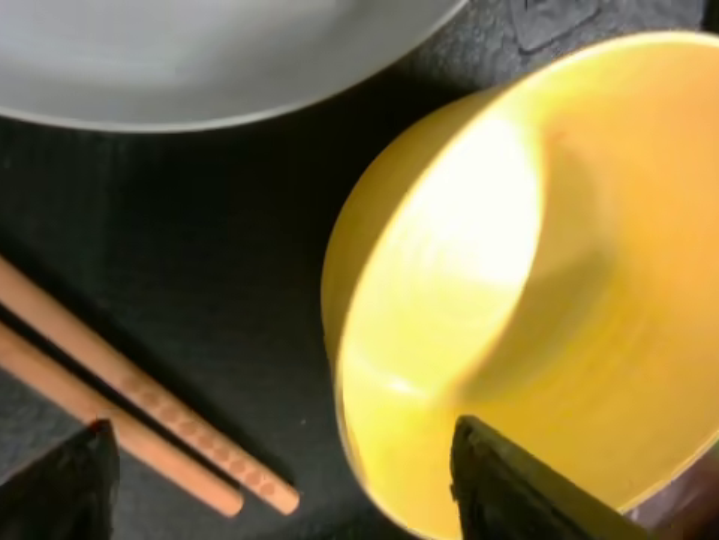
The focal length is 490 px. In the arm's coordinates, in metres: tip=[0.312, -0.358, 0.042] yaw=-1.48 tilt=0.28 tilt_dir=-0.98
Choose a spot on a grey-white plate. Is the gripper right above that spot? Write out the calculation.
Grey-white plate: pixel (99, 65)
Spot straight below the gripper: (246, 339)
Error right in the picture: about -0.031 m
Error up in the picture: about 0.070 m
Picture right, in the arm's axes = (cos(yaw), sin(yaw)) = (cos(-1.48), sin(-1.48)) = (0.091, -0.996)
Picture up, in the arm's axes = (-sin(yaw), cos(yaw)) = (0.996, 0.091)
Move = error right * picture right + error up * picture up = -0.031 * (0.091, -0.996) + 0.070 * (0.996, 0.091) = (0.067, 0.037) m
New position = tip + move = (0.312, -0.358) + (0.067, 0.037) = (0.379, -0.321) m
Length of the move = sqrt(0.067^2 + 0.037^2) = 0.077 m
Lined up (within 0.02 m)? 0.077 >= 0.02, so no
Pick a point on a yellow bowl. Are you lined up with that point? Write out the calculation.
Yellow bowl: pixel (545, 284)
Spot straight below the gripper: (246, 339)
Error right in the picture: about 0.094 m
Error up in the picture: about 0.010 m
Picture right, in the arm's axes = (cos(yaw), sin(yaw)) = (cos(-1.48), sin(-1.48)) = (0.091, -0.996)
Picture up, in the arm's axes = (-sin(yaw), cos(yaw)) = (0.996, 0.091)
Move = error right * picture right + error up * picture up = 0.094 * (0.091, -0.996) + 0.010 * (0.996, 0.091) = (0.019, -0.093) m
New position = tip + move = (0.312, -0.358) + (0.019, -0.093) = (0.331, -0.451) m
Length of the move = sqrt(0.019^2 + (-0.093)^2) = 0.095 m
Lined up (within 0.02 m)? 0.095 >= 0.02, so no
